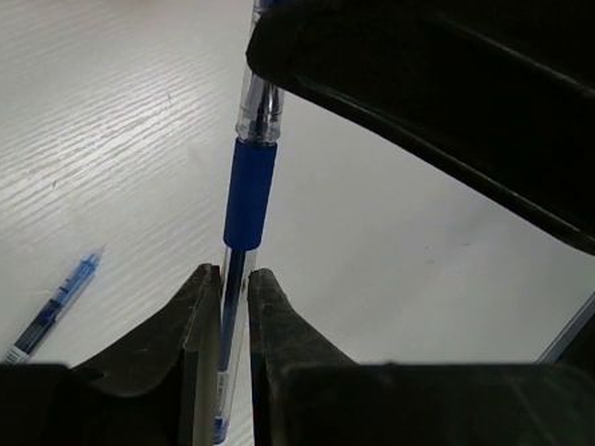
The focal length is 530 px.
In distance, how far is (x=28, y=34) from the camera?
283 millimetres

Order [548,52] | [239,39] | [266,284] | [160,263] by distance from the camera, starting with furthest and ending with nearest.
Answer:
[239,39] > [160,263] > [266,284] > [548,52]

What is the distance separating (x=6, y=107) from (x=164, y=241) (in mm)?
111

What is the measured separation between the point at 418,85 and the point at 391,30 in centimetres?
1.2

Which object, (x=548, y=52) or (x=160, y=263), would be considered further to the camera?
(x=160, y=263)

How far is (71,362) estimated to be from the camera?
255 mm

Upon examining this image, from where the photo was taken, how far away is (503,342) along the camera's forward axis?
1.218 feet

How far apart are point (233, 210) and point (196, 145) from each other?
0.185m

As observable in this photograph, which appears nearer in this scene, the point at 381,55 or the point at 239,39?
the point at 381,55

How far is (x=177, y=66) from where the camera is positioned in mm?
317

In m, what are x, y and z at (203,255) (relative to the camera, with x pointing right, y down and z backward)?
(-0.054, 0.018, -0.297)

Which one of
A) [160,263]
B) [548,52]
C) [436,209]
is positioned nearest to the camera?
[548,52]

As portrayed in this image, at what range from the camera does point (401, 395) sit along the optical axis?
33 millimetres

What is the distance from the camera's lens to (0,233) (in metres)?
0.254

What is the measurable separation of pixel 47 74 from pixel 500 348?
13.27 inches

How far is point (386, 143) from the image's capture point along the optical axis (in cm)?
37.0

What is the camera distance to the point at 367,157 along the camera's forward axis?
360 millimetres

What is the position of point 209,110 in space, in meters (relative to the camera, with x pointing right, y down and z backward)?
(-0.054, -0.069, -0.319)

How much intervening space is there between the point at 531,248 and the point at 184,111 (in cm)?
27.2

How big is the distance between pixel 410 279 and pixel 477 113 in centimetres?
25.9

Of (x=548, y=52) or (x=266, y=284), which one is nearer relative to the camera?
(x=548, y=52)

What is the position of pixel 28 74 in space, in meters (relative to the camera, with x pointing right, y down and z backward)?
(-0.149, -0.083, -0.278)

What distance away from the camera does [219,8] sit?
0.339m
